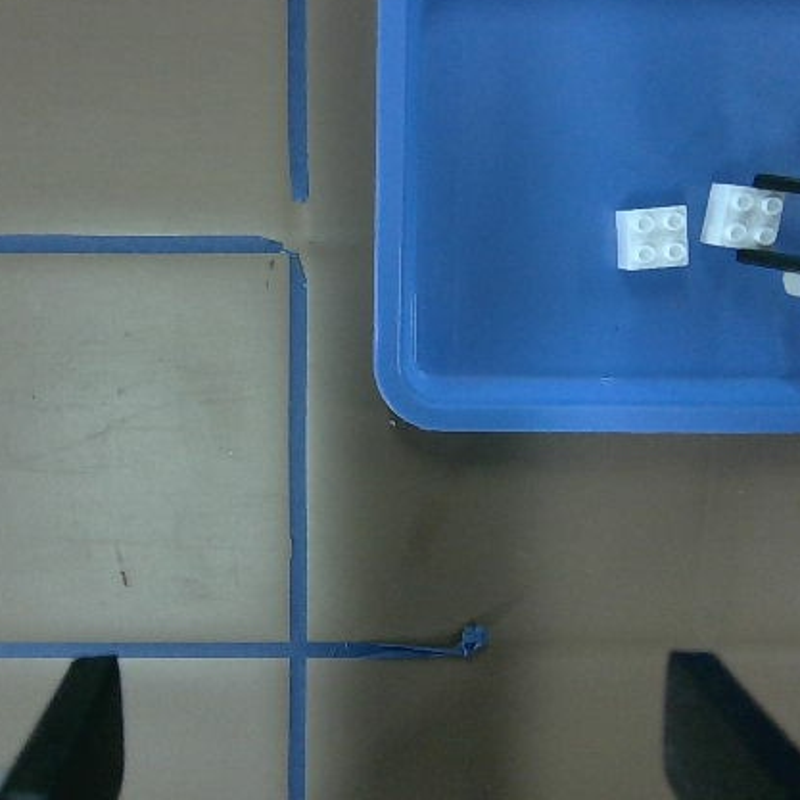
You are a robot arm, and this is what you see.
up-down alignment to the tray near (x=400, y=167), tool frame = Up: 0.116 m
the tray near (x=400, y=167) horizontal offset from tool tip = Right: 0.024 m
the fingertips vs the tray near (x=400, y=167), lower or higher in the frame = Lower
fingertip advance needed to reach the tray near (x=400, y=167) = 0.311 m
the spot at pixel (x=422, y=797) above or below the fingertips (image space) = Below
